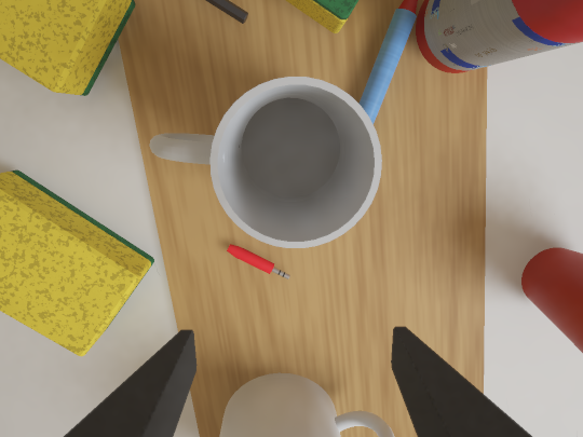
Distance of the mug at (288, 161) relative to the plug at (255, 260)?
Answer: ~7.2 centimetres
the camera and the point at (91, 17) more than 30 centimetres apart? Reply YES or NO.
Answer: NO
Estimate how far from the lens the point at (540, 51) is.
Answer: ~16.5 centimetres
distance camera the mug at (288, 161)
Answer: ~25.4 centimetres
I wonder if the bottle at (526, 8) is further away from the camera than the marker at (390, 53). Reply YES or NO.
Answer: NO
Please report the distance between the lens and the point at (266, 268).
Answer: ~26.8 centimetres
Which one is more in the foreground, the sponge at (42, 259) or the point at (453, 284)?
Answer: The sponge at (42, 259)
